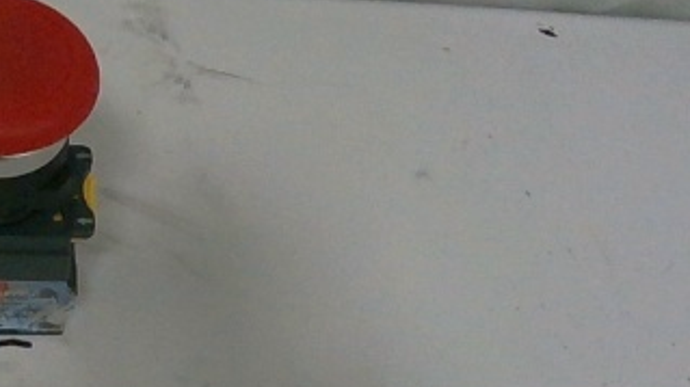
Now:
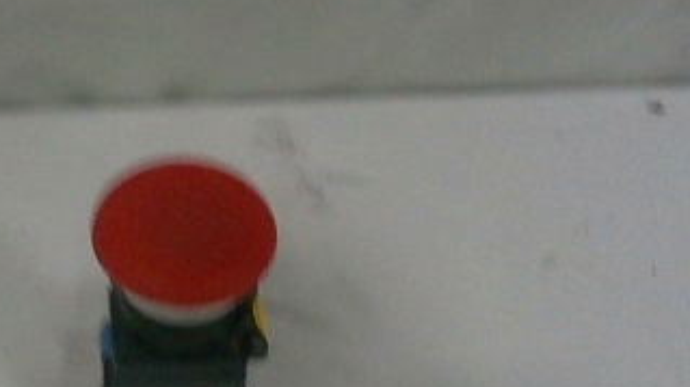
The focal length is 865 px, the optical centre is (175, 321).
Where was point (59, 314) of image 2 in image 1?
out of view
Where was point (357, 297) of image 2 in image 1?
[216, 195]
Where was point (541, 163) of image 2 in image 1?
[425, 76]
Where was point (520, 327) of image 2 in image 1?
[385, 239]
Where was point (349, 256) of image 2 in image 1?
[212, 152]
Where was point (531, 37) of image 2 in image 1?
out of view
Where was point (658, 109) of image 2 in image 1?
[549, 34]
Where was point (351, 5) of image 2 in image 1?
out of view
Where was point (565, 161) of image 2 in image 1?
[450, 76]
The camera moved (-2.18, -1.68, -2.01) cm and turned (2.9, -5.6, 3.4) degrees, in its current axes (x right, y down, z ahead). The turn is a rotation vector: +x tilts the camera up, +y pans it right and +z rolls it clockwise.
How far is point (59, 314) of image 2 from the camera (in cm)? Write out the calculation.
Same point in image 1: out of view, so can't triangulate
Estimated depth ≈ 25.0 cm
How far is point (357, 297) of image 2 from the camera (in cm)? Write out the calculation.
Same point in image 1: (216, 195)
Lens distortion: small
Without the rotation = (216, 195) rotated by (-2.9, 5.6, -3.4) degrees = (295, 234)
Disparity in y = 234 − 297 = -63 px
Pixels from centre = 234 − 321 = -87 px
Depth = (focal length × move down − pixels from centre × move ahead) ÷ disparity = (865 × (-1.68) − (-87) × (-2.01)) ÷ (-63) = (-1453.2 − 174.87) ÷ (-63) = -1628.07 ÷ (-63) = 25.8 cm
